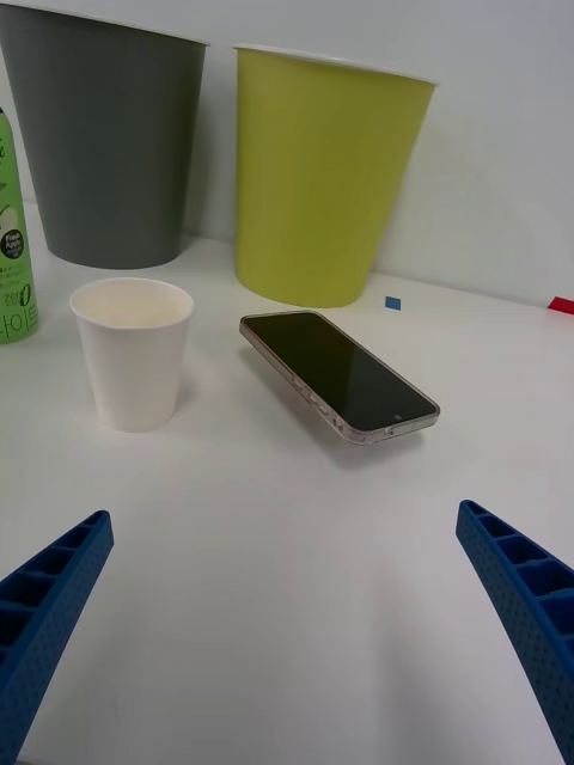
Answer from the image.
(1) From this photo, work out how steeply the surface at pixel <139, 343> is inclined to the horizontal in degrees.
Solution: 81 deg
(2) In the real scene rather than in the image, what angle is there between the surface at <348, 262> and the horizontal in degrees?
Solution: 86 deg
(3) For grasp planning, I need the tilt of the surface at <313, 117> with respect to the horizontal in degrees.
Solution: 79 deg
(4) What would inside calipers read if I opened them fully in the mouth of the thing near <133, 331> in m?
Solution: 0.065 m
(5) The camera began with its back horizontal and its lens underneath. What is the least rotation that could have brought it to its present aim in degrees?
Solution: 58 deg
